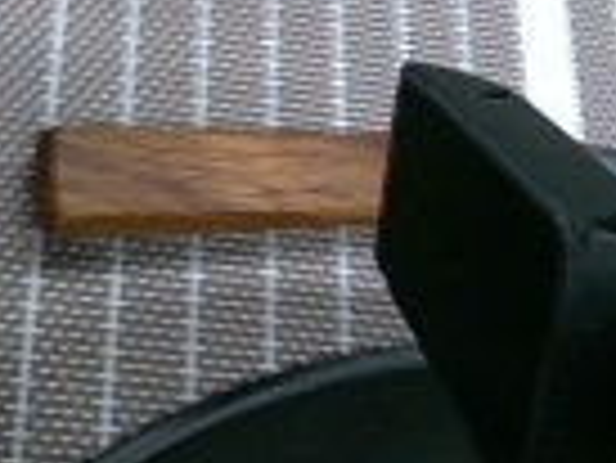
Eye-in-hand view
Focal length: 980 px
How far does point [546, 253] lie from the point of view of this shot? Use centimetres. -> 8.2
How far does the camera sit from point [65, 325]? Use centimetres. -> 14.8
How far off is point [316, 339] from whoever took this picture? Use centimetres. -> 16.4
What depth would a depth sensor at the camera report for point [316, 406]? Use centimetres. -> 13.5
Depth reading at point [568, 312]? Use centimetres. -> 8.2
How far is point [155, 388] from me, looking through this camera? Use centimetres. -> 15.2
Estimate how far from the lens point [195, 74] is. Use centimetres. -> 16.8
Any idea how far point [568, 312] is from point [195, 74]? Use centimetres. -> 10.0
